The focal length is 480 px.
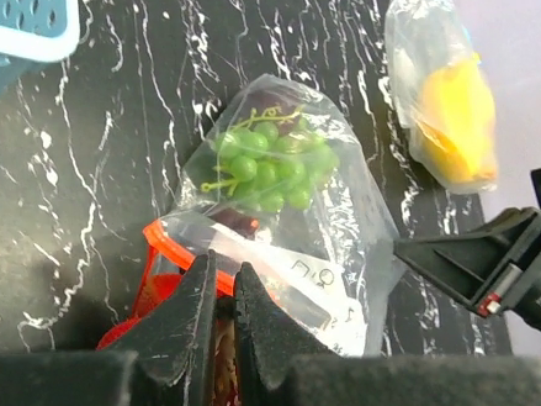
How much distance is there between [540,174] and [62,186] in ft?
1.304

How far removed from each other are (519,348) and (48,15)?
0.763m

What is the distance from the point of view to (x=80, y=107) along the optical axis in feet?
0.945

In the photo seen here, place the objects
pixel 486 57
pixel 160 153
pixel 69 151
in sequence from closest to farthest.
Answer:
pixel 69 151, pixel 160 153, pixel 486 57

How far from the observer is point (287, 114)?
1.161 ft

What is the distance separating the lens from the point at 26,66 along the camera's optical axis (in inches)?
8.42

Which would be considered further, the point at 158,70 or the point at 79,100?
the point at 158,70

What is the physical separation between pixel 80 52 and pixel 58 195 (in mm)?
95

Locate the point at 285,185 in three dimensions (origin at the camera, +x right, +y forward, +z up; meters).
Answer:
(0.009, 0.327, 0.012)

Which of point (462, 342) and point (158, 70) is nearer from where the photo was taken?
point (158, 70)

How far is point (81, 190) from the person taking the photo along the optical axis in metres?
0.277

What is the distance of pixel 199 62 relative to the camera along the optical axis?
0.372 m

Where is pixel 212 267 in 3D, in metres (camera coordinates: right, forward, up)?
(-0.016, 0.132, -0.018)

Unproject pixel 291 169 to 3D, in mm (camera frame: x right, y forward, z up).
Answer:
(14, 334, 23)

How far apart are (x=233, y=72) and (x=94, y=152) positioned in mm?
156

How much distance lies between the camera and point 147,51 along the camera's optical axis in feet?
1.102

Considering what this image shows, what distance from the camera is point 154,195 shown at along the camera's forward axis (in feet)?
1.034

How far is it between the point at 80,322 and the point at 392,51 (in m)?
0.514

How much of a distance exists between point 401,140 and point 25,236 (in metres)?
0.464

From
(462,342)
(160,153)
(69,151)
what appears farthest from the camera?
(462,342)

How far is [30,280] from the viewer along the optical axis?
24.4 centimetres

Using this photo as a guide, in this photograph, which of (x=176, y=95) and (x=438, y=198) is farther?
(x=438, y=198)

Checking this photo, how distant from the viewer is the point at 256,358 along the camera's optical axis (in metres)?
0.074
